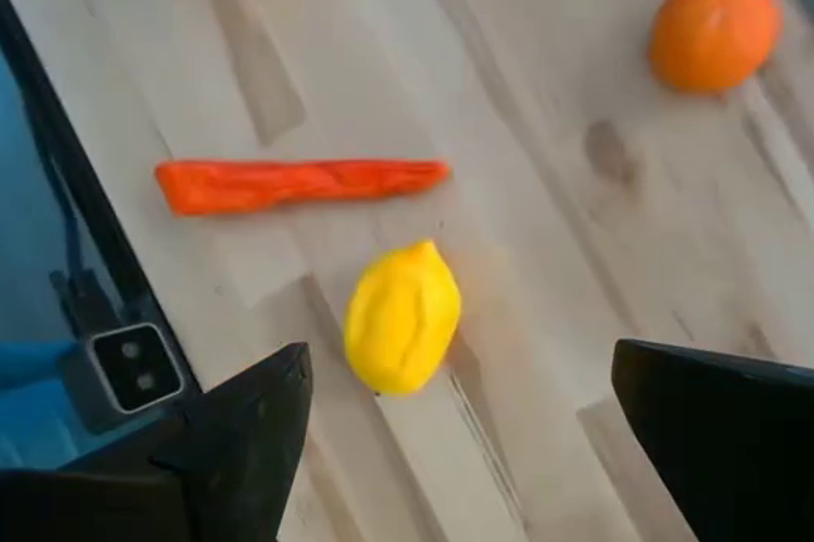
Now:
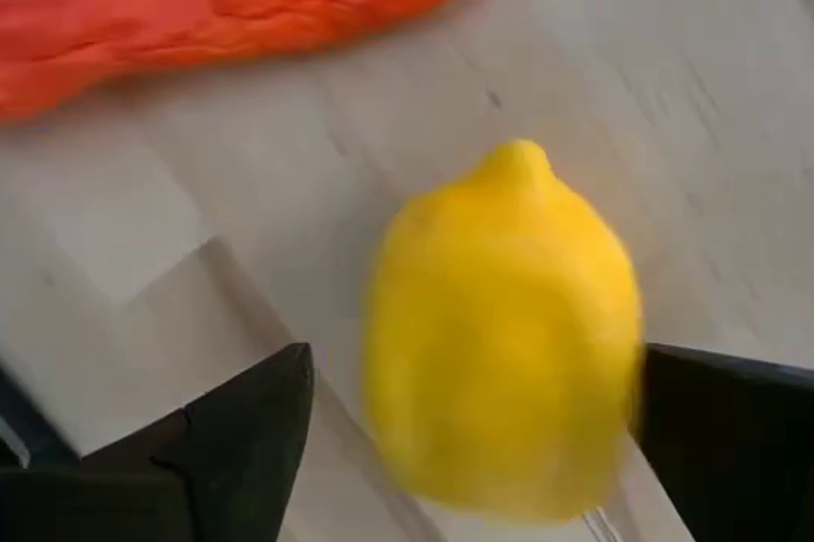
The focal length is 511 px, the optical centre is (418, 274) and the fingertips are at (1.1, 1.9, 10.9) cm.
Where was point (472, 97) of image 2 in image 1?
[432, 223]
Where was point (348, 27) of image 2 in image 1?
[387, 192]
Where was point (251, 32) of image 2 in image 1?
[348, 190]
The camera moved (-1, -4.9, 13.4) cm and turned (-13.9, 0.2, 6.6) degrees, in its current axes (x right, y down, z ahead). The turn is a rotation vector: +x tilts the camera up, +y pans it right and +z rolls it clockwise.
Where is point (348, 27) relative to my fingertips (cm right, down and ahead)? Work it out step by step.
In image 1: (387, 192)
Lens distortion: small
Corrected for the turn = (387, 192) rotated by (13.9, -0.2, -6.6) degrees = (366, 62)
Shift in y = 62 - 27 = 35 px
Pixels from centre = 62 - 274 = -212 px
Depth = (focal length × move down - pixels from centre × move ahead) / shift = (511 × (-4.9) - (-212) × 13.4) / 35 = (-2503.9 - (-2840.8)) / 35 = 336.9 / 35 = 9.6 cm
Right of the camera = (x - centre x) × depth / focal length = (348 - 418) × 9.6 / 511 = -1.3 cm
Down from the camera = (y - centre y) × depth / focal length = (27 - 274) × 9.6 / 511 = -4.6 cm
From the fingertips = (right, down, depth) - fingertips = (-1.3, -4.6, 9.6) - (1.1, 1.9, 10.9) = (-2.4, -6.5, -1.3) cm
Between the fingers? no
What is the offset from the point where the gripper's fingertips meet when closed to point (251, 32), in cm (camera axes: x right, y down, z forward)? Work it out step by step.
In image 1: (348, 190)
Lens distortion: small
Corrected for the turn = (348, 190) rotated by (13.9, -0.2, -6.6) degrees = (324, 65)
Shift in x = 324 - 251 = 73 px
Pixels from centre = 324 - 418 = -94 px
Depth = (focal length × move right - pixels from centre × move ahead) / shift = (511 × (-1) - (-94) × 13.4) / 73 = (-511 - (-1259.6)) / 73 = 748.6 / 73 = 10.3 cm
Right of the camera = (x - centre x) × depth / focal length = (251 - 418) × 10.3 / 511 = -3.4 cm
Down from the camera = (y - centre y) × depth / focal length = (32 - 274) × 10.3 / 511 = -4.9 cm
From the fingertips = (right, down, depth) - fingertips = (-3.4, -4.9, 10.3) - (1.1, 1.9, 10.9) = (-4.5, -6.8, -0.6) cm
Between the fingers? no
